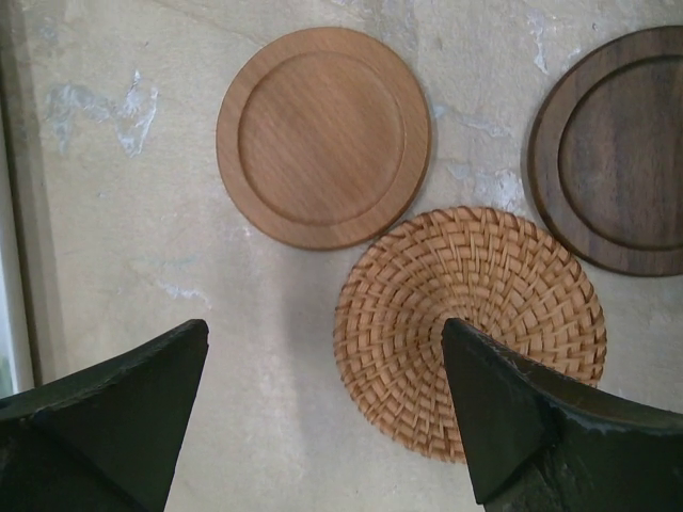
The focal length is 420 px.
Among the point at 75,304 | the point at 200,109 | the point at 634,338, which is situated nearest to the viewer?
the point at 634,338

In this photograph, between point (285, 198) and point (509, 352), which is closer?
point (509, 352)

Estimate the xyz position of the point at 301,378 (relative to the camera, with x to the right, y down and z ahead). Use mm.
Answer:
(-20, 54, 188)

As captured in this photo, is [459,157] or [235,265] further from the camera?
[235,265]

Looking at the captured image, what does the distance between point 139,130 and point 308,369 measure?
0.440 feet

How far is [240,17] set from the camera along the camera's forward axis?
17.6 cm

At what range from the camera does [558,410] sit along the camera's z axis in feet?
0.233

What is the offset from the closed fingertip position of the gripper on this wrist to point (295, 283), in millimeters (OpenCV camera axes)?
(-15, -14, 36)

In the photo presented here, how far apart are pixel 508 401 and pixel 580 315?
0.295 ft

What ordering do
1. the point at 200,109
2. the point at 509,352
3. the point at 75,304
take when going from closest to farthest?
the point at 509,352 → the point at 200,109 → the point at 75,304

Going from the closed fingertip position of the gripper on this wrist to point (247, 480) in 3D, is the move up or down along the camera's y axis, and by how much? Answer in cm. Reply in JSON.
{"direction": "down", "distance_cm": 8.1}

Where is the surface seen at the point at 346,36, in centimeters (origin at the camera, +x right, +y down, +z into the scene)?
(0.0, -8.9, 16.5)

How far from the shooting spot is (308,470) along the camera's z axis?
0.192 m

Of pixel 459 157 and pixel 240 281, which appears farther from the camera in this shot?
pixel 240 281

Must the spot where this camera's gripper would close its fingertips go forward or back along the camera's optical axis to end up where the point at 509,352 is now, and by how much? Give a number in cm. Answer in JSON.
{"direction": "back", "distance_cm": 3.9}

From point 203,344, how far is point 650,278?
0.560 feet

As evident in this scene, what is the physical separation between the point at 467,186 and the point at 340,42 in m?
0.077

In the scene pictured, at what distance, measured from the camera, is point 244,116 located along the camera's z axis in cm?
17.5

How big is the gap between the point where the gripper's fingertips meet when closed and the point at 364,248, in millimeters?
45

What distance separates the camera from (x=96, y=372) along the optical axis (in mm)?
93

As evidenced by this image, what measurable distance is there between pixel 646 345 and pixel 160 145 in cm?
22.2

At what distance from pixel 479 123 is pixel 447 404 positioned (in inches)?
4.60

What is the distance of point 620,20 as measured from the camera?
15.3 cm

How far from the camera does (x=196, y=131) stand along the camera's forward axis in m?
0.185

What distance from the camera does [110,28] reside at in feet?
0.611

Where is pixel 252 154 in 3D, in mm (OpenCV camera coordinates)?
(-40, -45, 178)

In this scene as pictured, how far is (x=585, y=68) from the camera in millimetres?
151
